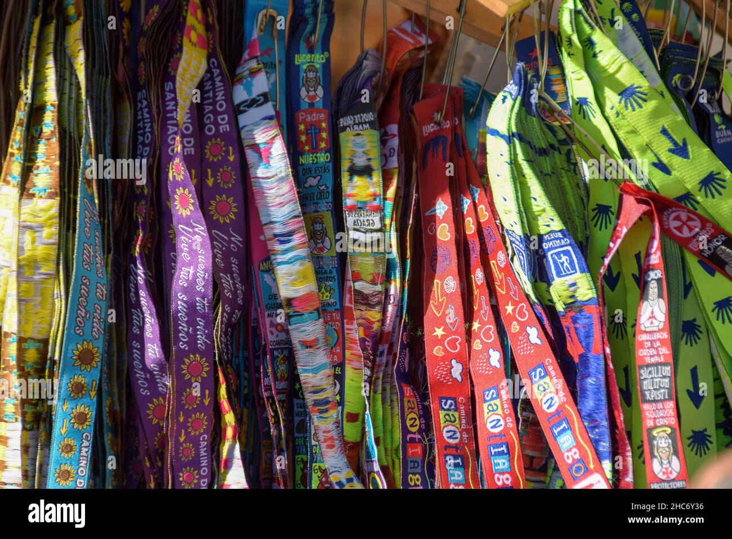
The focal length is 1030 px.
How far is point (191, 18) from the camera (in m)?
0.51
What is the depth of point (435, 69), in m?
0.59
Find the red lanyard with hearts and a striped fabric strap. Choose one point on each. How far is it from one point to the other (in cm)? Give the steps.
Red lanyard with hearts: at (443, 302), depth: about 52.2 cm
Striped fabric strap: at (288, 259), depth: about 49.9 cm
Offset across the image: about 8.0 cm
Depth offset = 52.2 - 49.9 = 2.3 cm
Total distance = sqrt(offset across the image^2 + depth offset^2) = sqrt(8.0^2 + 2.3^2) = 8.3 cm
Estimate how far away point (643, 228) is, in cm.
53.1
